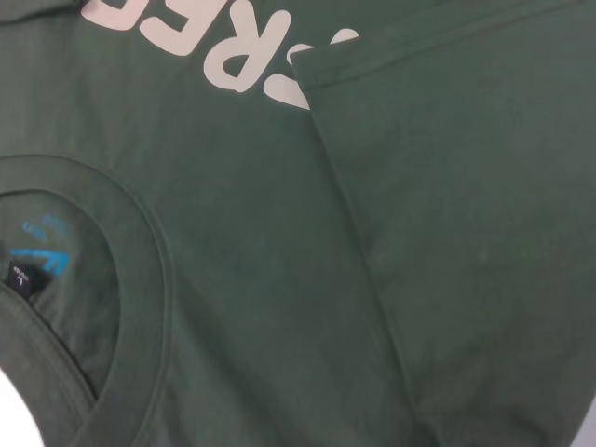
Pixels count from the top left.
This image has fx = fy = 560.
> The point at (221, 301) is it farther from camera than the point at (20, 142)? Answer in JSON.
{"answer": false}
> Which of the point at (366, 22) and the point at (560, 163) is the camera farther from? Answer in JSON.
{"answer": "point at (366, 22)"}
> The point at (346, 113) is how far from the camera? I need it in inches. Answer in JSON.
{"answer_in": 11}
